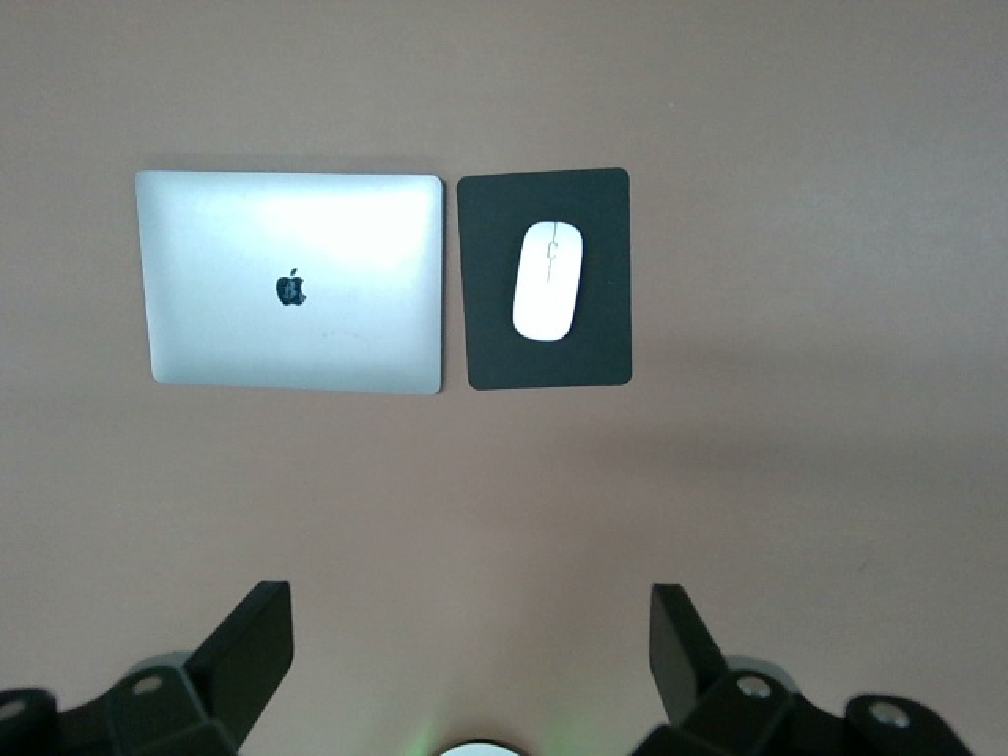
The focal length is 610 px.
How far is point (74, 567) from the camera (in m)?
0.685
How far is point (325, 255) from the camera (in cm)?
59.6
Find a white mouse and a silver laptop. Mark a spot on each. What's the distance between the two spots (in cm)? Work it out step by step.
White mouse: pixel (547, 282), depth ≈ 58.2 cm
Silver laptop: pixel (289, 279), depth ≈ 60.3 cm
Gap across the image ≈ 25.4 cm
Depth gap = 60.3 - 58.2 = 2.1 cm
Total distance = √(gap across the image² + depth gap²) = √(25.4² + 2.1²) = 25.5 cm
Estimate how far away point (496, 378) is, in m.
0.620
